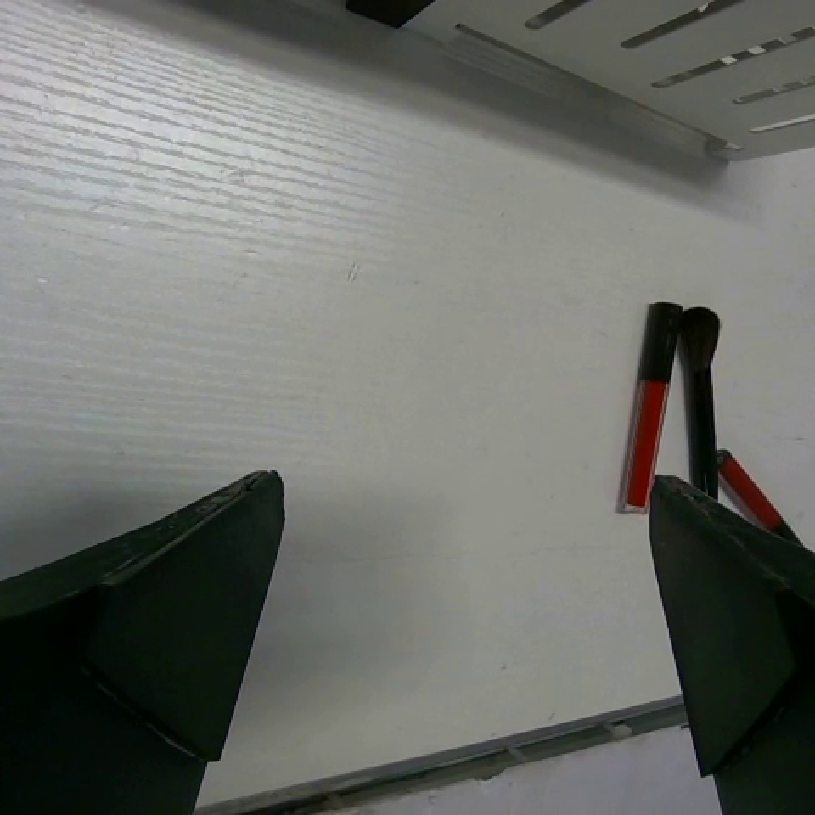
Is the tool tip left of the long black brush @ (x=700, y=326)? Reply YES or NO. YES
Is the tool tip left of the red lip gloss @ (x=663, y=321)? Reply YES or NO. YES
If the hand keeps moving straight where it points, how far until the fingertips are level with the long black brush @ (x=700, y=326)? 165 mm
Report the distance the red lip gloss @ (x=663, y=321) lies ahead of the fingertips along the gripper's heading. 156 mm
